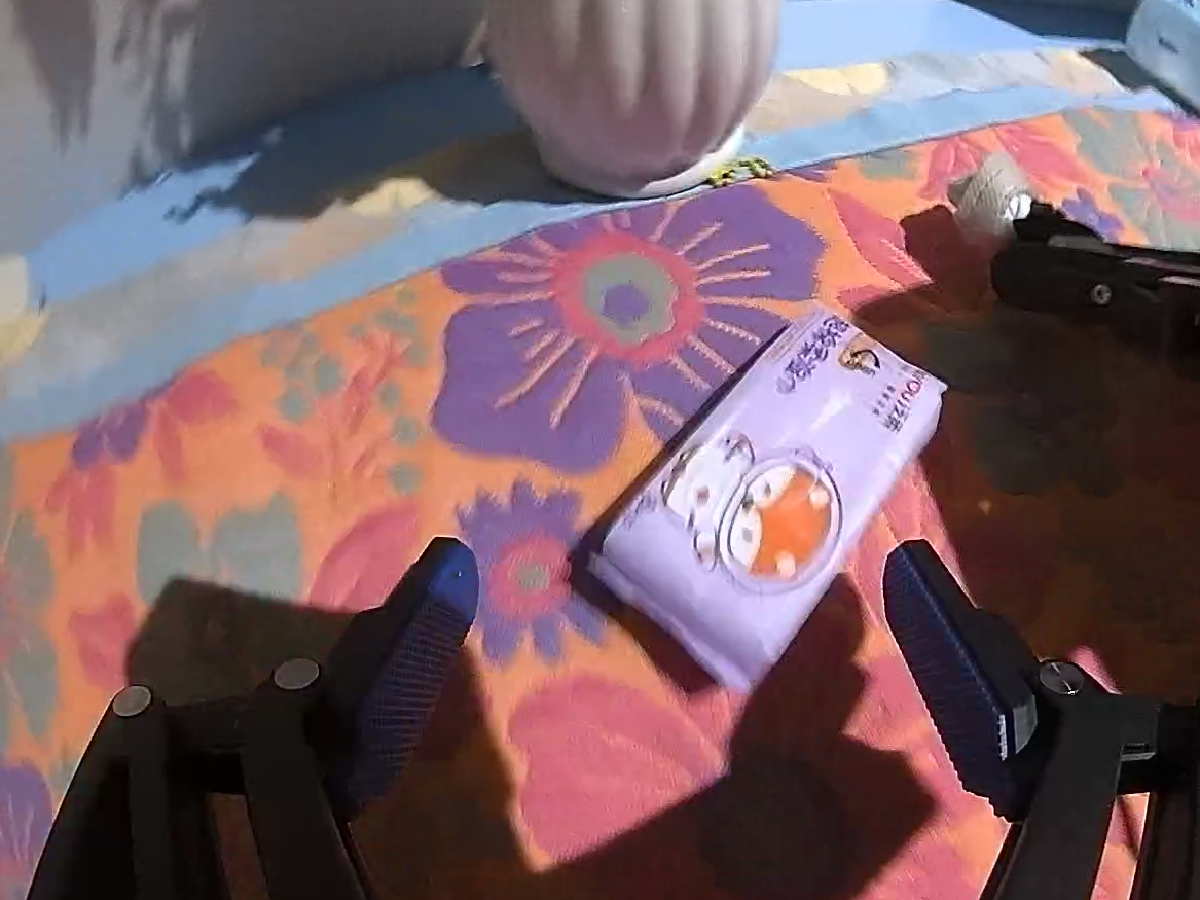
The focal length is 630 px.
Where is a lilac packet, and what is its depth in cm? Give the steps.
Pixel: (730, 547)
Edge pixels: (698, 423), (851, 549)
Span in pixels = √((851 − 698)² + (549 − 423)²) = 198 px
True span ≈ 3.9 cm
Depth = focal length × true span / span in pixels = 630 × 3.9 / 198 = 12.4 cm
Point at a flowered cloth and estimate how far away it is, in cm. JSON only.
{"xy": [605, 840], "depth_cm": 10.0}
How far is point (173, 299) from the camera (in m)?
0.172
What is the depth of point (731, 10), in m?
0.145
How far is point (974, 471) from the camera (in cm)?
14.6
